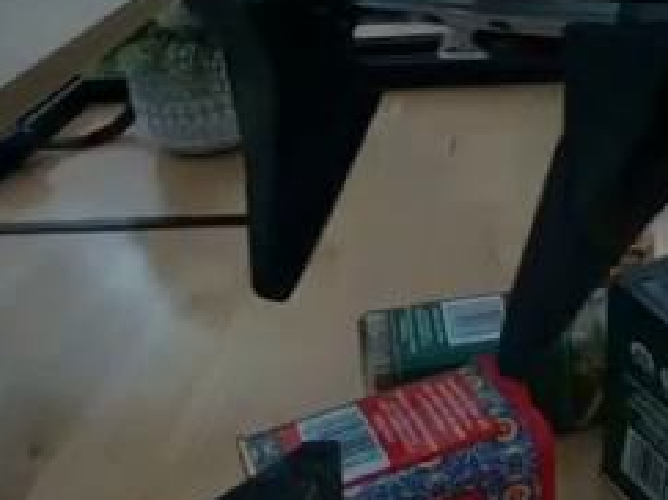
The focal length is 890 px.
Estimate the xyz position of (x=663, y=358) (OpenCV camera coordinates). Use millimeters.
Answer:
(95, 31, 246)

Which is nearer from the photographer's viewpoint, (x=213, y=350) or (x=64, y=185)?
(x=213, y=350)

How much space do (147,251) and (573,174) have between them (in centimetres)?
36.0

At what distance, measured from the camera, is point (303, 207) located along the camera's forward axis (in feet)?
0.796

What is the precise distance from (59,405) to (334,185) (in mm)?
201

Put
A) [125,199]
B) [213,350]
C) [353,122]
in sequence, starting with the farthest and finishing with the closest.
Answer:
[125,199], [213,350], [353,122]

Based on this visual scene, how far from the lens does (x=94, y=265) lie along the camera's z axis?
0.503 metres

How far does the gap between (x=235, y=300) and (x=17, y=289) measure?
122 mm

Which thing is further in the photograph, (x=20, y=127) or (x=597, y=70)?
(x=20, y=127)

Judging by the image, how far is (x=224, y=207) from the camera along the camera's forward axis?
54.5 centimetres

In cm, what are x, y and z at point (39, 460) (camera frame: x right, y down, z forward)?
(-11.4, 8.3, 36.2)

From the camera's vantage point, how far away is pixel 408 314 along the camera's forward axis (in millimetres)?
333

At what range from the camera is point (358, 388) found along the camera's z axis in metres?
0.369

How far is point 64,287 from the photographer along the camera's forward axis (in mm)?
485

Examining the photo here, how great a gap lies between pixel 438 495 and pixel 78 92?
0.574 meters

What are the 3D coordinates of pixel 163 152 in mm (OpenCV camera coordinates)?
(-112, -65, 634)

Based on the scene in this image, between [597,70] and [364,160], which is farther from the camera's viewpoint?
[364,160]

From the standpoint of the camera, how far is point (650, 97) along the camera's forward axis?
0.554 feet

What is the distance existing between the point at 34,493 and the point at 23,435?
0.039 metres

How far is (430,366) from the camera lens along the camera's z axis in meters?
0.309

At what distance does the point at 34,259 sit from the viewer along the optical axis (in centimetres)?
52.0

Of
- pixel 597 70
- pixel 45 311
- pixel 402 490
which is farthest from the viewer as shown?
pixel 45 311

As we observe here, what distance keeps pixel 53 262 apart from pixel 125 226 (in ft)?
0.150
